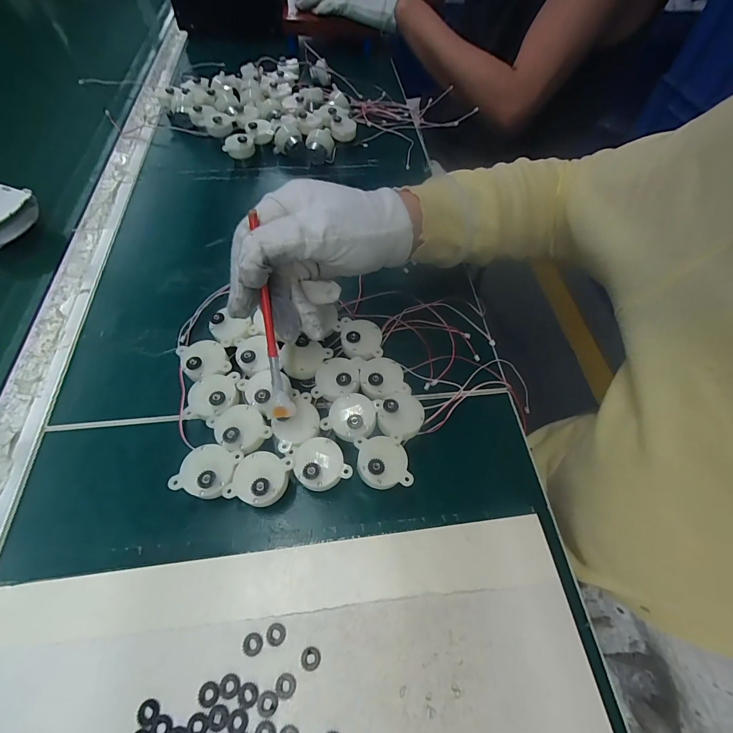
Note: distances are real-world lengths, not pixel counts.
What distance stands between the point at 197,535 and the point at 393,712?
149 millimetres

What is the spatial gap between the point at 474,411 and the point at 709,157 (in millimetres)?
197

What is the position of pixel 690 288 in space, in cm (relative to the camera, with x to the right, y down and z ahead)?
(16.9, -4.1, 19.2)

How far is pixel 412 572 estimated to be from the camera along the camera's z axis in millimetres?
228

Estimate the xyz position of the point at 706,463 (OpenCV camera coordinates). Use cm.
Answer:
(15.5, 4.4, 16.8)

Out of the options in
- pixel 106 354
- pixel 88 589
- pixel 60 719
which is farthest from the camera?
pixel 106 354

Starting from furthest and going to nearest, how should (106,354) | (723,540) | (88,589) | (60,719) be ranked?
1. (106,354)
2. (88,589)
3. (60,719)
4. (723,540)

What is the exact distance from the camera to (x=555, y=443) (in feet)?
1.217

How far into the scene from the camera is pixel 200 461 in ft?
0.765

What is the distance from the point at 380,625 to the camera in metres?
0.213

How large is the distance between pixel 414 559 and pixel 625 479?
0.426ft

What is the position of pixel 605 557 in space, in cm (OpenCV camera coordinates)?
(13.8, 11.0, 21.2)

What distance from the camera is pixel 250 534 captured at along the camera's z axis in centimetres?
23.7

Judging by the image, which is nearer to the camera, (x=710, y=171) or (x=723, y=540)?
(x=723, y=540)

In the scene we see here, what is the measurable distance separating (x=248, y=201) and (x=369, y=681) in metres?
0.430

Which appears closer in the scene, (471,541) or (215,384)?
(471,541)

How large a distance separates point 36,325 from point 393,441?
1.036 ft

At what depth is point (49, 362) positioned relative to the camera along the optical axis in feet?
0.963

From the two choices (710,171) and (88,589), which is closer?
(710,171)

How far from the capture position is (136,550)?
0.228 metres

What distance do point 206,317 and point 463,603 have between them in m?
0.285

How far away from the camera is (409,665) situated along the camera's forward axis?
0.204 meters

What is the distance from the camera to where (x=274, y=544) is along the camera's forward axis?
233mm
